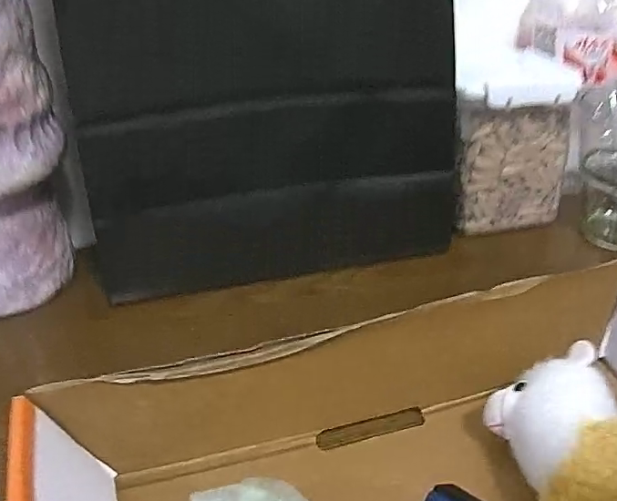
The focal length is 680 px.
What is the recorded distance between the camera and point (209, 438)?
315 millimetres

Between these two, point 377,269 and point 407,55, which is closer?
point 407,55

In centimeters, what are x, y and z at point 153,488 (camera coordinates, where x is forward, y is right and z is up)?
(30.5, -7.3, -11.4)

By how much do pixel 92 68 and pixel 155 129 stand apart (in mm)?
56

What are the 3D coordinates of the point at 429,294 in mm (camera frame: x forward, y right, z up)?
(460, 83, -29)

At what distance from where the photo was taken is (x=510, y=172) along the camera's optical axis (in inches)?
19.60

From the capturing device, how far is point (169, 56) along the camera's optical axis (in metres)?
0.401

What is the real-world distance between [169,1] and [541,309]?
0.903 ft

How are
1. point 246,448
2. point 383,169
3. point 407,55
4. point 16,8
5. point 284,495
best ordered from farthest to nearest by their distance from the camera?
point 383,169 → point 407,55 → point 16,8 → point 246,448 → point 284,495

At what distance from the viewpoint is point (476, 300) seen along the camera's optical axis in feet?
1.071

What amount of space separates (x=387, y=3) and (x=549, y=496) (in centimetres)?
30.1

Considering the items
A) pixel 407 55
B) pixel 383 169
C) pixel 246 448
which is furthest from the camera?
pixel 383 169

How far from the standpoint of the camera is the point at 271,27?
0.408m

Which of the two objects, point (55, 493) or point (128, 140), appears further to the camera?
point (128, 140)

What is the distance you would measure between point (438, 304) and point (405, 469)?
8.1cm

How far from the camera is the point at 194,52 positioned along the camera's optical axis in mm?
404

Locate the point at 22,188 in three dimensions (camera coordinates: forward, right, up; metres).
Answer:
(0.411, -0.182, 0.043)

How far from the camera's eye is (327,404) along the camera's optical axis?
0.329 m

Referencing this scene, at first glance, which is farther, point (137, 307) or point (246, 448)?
point (137, 307)

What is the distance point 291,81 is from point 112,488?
268mm

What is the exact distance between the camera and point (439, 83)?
1.452 ft

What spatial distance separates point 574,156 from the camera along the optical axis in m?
0.509

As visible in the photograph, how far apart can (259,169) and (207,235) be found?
5.6 centimetres
